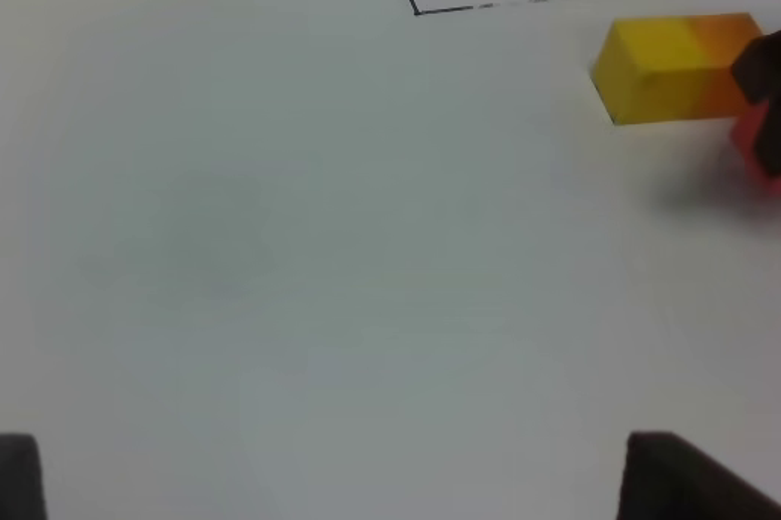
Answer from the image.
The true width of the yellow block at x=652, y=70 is six centimetres.
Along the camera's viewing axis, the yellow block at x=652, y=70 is forty-six centimetres out.
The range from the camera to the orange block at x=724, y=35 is forty-eight centimetres.
